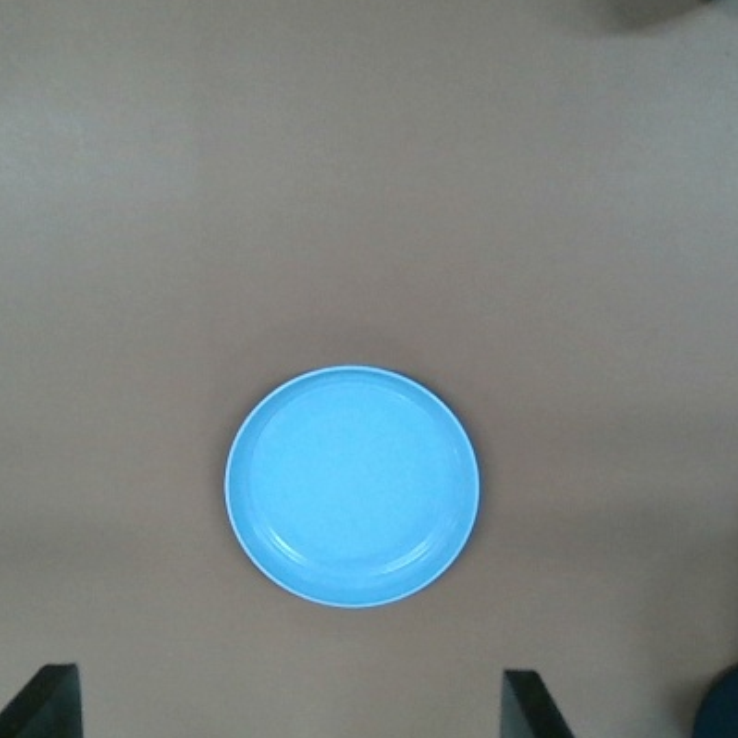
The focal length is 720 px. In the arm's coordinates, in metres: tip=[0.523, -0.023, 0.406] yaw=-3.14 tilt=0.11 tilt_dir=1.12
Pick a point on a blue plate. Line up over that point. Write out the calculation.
Blue plate: at (350, 470)
Spot straight below the gripper: (350, 391)
Gap right in the image ≈ 0.000 m
Gap up in the image ≈ -0.065 m
Image right, in the arm's axes = (cos(yaw), sin(yaw)) = (cos(-3.14), sin(-3.14)) = (-1.000, -0.002)
Image up, in the arm's axes = (-sin(yaw), cos(yaw)) = (0.002, -1.000)
Move = gap right × image right + gap up × image up = 0.000 × (-1.000, -0.002) + (-0.065) × (0.002, -1.000) = (0.000, 0.065) m
Target = tip + move = (0.523, -0.023) + (0.000, 0.065) = (0.523, 0.042) m
Length of the move = √(0.000² + 0.065²) = 0.065 m
Lined up before the move (within 0.02 m)? 0.065 ≥ 0.02, so no
